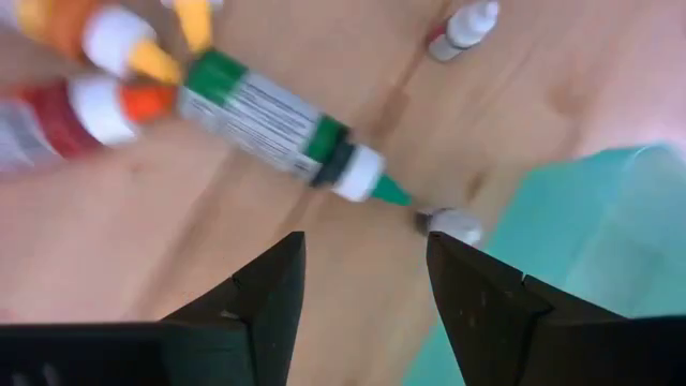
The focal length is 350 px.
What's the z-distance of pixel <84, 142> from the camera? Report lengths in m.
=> 0.148 m
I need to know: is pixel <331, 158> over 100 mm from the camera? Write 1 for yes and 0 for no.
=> 1
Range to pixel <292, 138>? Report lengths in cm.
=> 15.3 cm
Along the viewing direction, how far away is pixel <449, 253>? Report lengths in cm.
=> 9.6 cm
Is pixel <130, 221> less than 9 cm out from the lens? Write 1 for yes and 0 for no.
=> 0
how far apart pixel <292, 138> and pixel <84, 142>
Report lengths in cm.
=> 8.9 cm
